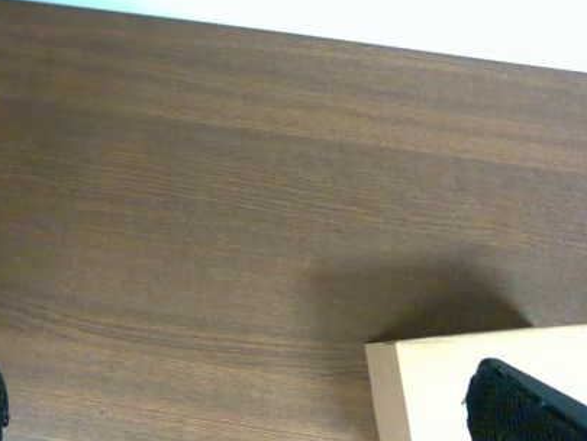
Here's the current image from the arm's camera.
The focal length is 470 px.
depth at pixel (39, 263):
50.1 centimeters
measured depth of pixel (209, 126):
57.3 centimeters
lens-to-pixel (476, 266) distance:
56.5 centimeters
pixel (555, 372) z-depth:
43.2 centimeters
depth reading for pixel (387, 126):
60.3 centimeters
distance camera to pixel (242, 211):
54.8 centimeters
